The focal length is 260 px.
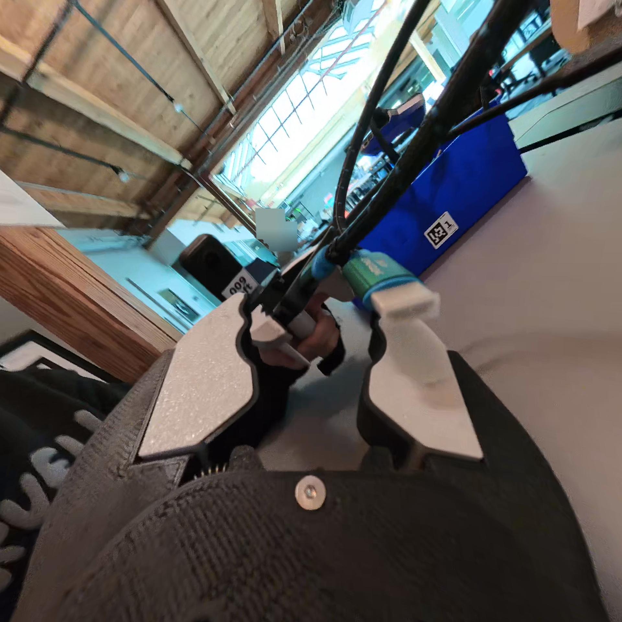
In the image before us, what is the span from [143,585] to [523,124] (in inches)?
29.61

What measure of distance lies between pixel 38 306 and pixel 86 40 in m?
3.172

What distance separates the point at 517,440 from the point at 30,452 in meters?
0.423

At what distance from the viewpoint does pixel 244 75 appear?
14.570ft

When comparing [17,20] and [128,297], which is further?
[17,20]

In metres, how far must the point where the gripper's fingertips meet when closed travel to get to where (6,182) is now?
1.273

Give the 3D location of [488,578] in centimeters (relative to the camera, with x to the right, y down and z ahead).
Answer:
(2.7, 4.1, 4.0)

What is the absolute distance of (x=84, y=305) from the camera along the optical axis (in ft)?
2.509

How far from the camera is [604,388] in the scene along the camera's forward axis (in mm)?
127

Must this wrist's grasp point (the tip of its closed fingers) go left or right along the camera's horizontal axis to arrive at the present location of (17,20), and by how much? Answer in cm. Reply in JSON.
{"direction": "left", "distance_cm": 219.1}

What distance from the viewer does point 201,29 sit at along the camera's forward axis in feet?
10.447

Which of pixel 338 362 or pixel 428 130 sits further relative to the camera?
pixel 338 362

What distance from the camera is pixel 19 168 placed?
2.791m

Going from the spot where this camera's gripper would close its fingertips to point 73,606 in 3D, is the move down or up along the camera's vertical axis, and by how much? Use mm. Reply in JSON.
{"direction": "down", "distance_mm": 51}

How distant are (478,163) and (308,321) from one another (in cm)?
29.4

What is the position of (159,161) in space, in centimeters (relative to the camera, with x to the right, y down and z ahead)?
(-253.4, -250.1, 437.5)

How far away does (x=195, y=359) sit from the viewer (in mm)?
86

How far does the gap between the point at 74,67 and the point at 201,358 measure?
13.034ft

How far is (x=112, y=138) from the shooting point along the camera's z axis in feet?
11.007

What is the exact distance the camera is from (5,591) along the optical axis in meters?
0.205

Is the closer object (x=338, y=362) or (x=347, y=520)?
(x=347, y=520)

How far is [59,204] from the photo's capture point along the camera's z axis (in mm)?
3211

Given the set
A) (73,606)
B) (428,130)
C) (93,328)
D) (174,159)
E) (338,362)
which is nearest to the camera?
(73,606)

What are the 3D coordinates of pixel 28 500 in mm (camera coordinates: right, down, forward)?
(-266, 178, 246)

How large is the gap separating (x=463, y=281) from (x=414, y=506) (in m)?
0.279

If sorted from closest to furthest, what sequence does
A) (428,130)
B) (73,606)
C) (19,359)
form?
(73,606)
(428,130)
(19,359)

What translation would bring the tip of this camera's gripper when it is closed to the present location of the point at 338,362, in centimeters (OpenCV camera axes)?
(3.2, 7.0, 16.4)
